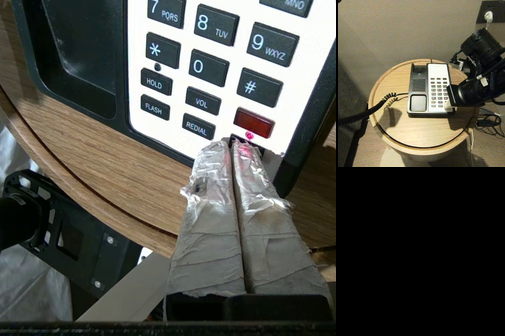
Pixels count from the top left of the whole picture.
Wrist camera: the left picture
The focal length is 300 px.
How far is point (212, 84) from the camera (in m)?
0.10
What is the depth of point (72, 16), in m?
0.13
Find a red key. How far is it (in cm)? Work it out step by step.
Location: (254, 122)
Edge pixels: (235, 115), (272, 130)
Span in pixels = √((272 - 235)² + (130 - 115)²) = 40 px
True span ≈ 1.4 cm
Distance = focal length × true span / span in pixels = 300 × 1.4 / 40 = 10.5 cm
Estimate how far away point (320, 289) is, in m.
0.07
